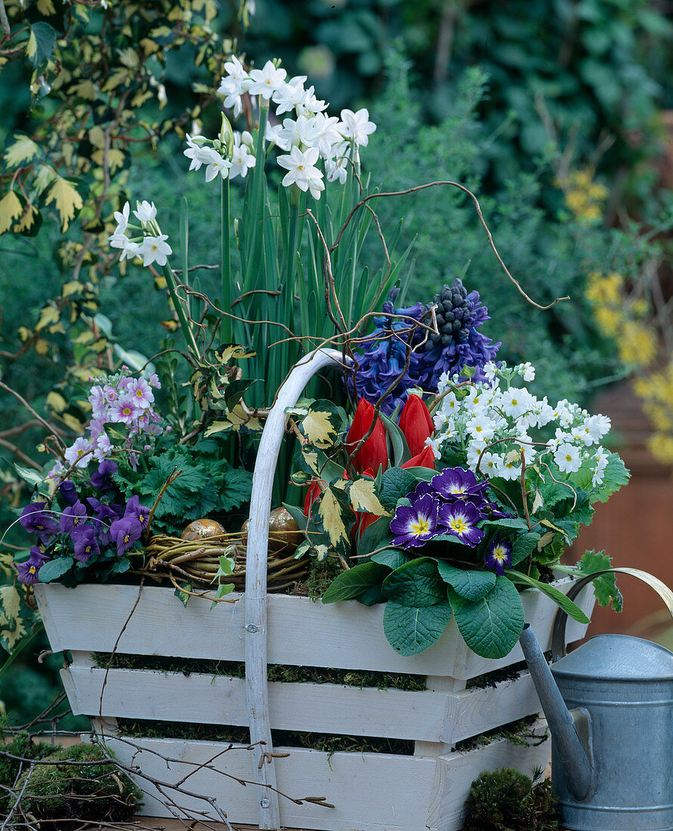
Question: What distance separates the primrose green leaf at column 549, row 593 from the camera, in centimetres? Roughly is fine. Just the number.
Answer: 95

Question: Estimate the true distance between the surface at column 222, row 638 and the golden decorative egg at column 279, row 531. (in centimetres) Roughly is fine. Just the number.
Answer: 10

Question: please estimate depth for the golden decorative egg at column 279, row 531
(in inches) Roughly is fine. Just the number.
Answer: 39

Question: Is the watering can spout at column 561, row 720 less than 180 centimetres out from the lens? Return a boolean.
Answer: true

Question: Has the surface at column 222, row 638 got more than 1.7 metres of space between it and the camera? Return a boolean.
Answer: false

